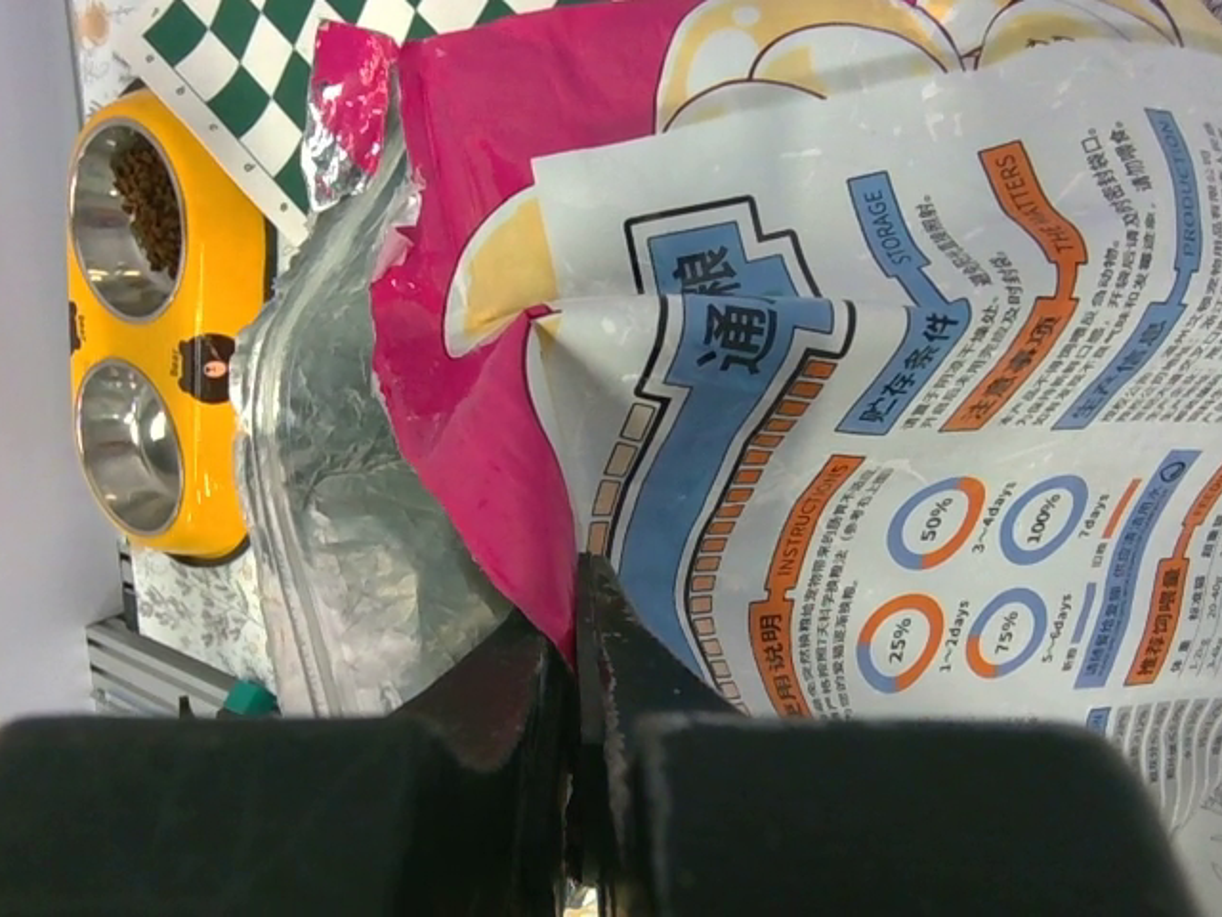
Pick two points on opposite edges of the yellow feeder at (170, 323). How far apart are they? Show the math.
Actual size ~ 32.0 cm
Opposite edges: (170, 113), (170, 551)
Size in the image = 551 - 113 = 438 px
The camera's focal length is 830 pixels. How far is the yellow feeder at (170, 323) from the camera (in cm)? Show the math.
Depth = focal length * actual size / size in the image = 830 * 32.0 / 438 = 60.6 cm
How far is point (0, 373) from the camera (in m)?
0.711
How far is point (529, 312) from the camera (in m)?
0.143
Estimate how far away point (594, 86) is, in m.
0.165
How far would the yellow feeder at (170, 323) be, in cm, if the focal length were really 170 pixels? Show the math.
Depth = focal length * actual size / size in the image = 170 * 32.0 / 438 = 12.4 cm
